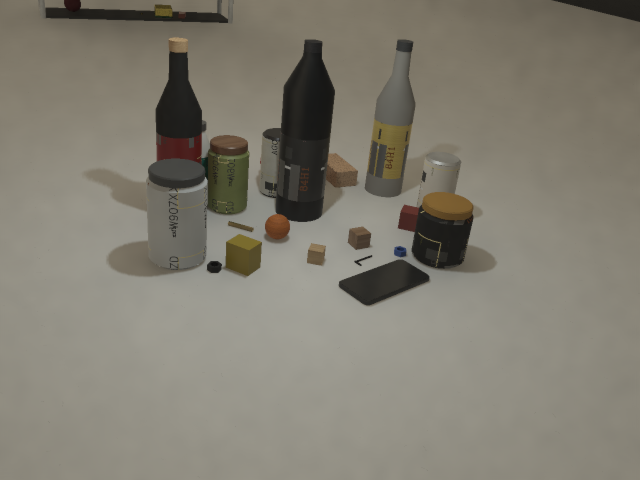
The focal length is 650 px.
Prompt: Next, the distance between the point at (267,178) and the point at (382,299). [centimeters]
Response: The Euclidean distance from the point at (267,178) to the point at (382,299) measures 39 centimetres.

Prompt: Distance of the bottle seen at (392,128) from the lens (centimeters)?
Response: From where the picture was taken, the bottle seen at (392,128) is about 124 centimetres away.

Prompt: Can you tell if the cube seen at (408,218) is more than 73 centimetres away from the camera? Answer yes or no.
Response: yes

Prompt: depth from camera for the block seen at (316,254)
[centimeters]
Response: The depth of the block seen at (316,254) is 103 centimetres.

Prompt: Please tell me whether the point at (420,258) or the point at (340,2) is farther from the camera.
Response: In this photo, of the point at (420,258) and the point at (340,2), the more distant one is the point at (340,2).

